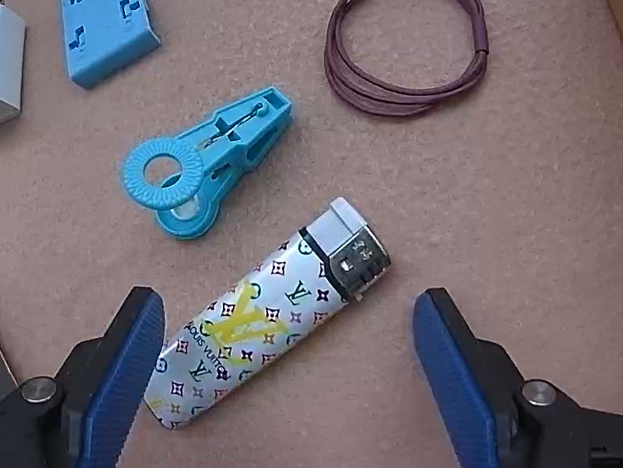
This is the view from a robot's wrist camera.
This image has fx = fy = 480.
Q: quick one: does the blue phone stand seen at x=106, y=5 move right or left to get to the turquoise clip?
A: Right.
Q: Is the patterned lighter less wide than 0.4in? Write 1 for yes and 0 for no.
A: 0
Q: The patterned lighter doesn't move. Which way, right or left, does the blue phone stand seen at x=106, y=5 need to travel in the image to reach it?
A: Right.
Q: Picture-wise, is the turquoise clip up or down from the patterned lighter?
A: Up.
Q: quick one: in the image, would the blue phone stand seen at x=106, y=5 go down or up to get to the turquoise clip?
A: Down.
